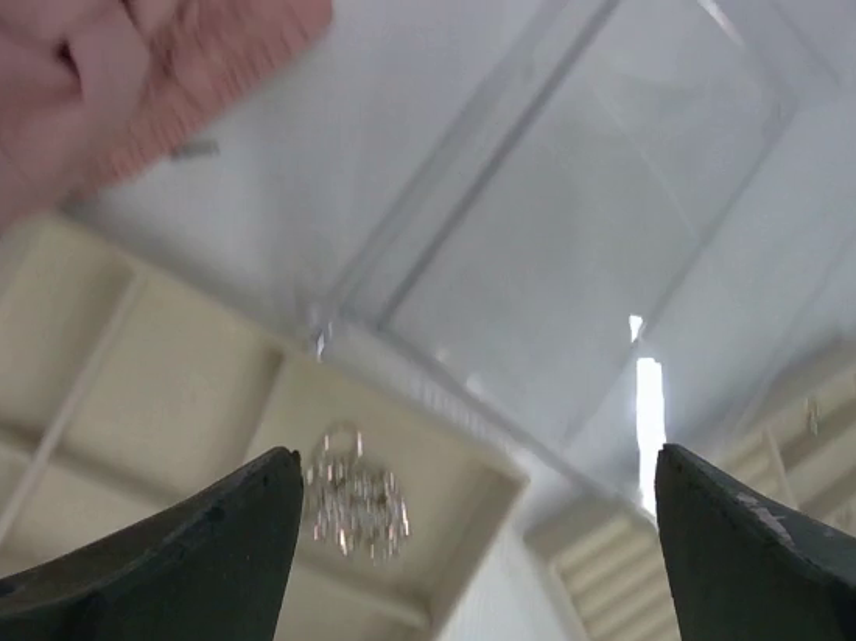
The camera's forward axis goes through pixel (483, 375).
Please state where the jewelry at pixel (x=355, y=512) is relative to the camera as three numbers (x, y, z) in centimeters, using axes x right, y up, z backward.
(-5.9, -6.3, -30.7)
